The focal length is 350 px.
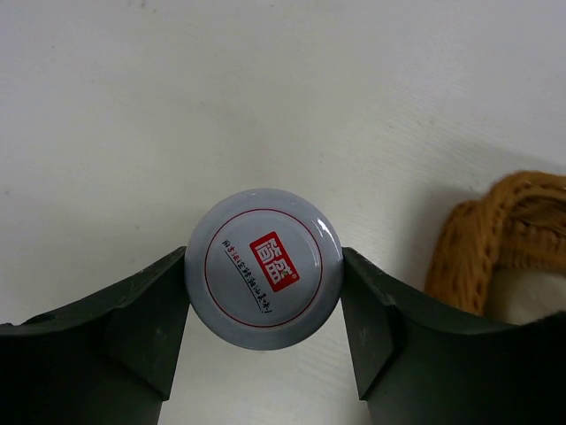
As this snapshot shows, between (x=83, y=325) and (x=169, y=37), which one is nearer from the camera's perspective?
(x=83, y=325)

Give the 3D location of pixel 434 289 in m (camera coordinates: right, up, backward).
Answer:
(0.110, -0.050, -0.238)

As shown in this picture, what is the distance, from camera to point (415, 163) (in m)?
0.266

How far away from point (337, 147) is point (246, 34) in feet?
0.383

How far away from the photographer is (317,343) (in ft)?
0.802

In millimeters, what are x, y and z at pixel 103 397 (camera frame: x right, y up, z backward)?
(-38, -39, -75)

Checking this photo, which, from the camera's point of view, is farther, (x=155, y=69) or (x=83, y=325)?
(x=155, y=69)

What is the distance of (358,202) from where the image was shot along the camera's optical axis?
10.21 inches

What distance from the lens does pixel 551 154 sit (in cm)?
27.2

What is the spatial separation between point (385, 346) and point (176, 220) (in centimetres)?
19.8

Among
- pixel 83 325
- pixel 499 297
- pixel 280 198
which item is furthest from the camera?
pixel 499 297

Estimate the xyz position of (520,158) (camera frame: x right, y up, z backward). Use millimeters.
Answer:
(193, 46, -270)

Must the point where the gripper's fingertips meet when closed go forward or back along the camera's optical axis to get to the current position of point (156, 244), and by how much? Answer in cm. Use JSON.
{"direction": "forward", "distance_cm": 9.9}

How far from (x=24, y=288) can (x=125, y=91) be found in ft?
0.524

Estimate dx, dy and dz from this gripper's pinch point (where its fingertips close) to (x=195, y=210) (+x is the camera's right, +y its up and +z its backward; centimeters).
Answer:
(-5.4, 2.2, -10.3)

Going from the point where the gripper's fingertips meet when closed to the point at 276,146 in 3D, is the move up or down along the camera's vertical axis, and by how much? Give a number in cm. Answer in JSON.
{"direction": "up", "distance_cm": 7.0}

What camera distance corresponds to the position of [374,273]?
10.8 cm

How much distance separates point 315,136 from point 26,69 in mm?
226

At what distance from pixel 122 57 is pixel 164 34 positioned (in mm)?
37

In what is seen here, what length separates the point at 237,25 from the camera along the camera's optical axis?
27.4 centimetres

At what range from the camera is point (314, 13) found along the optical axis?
10.97 inches

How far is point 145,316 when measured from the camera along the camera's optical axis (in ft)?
0.316

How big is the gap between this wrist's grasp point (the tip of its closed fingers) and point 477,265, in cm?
12.8

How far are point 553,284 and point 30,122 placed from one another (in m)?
0.370

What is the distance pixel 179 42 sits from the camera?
0.885ft

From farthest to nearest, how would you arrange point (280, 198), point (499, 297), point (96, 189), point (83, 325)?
point (96, 189) > point (499, 297) > point (280, 198) > point (83, 325)

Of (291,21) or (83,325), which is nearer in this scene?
(83,325)
